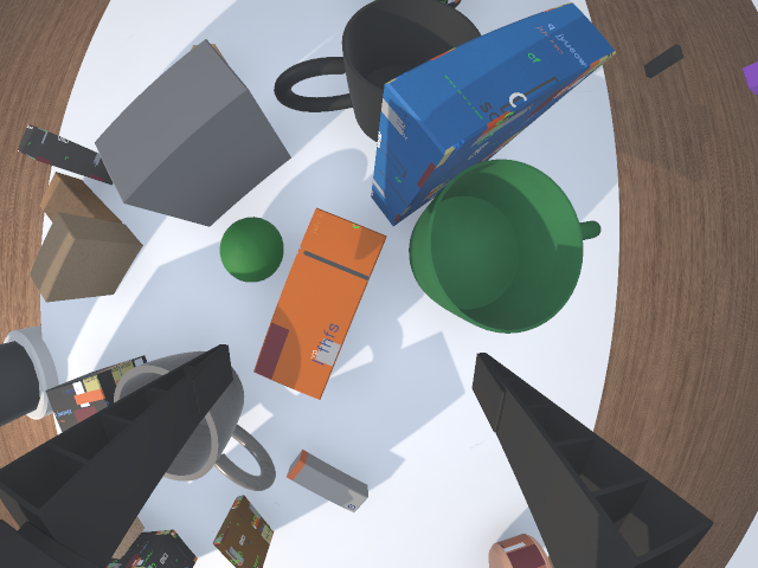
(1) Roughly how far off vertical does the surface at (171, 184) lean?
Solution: 0 deg
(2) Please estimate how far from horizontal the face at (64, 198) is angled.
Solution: 0 deg
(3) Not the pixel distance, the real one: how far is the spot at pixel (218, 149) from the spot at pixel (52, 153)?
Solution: 13.1 centimetres
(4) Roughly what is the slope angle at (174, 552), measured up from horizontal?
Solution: 90 deg
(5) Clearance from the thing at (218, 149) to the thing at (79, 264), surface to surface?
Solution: 5.2 centimetres
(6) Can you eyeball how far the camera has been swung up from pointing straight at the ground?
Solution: 4 deg
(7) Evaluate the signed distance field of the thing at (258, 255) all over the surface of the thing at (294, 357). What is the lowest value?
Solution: 1.1 centimetres
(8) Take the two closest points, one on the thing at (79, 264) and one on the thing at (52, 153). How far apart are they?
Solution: 3.8 centimetres
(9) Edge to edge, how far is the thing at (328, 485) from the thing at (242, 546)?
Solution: 5.4 centimetres
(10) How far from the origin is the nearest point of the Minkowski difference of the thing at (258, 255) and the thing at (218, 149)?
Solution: 1.8 centimetres
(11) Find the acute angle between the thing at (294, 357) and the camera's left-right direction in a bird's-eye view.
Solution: 68 deg
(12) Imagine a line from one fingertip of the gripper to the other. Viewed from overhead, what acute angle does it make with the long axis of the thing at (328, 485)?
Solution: 33 deg
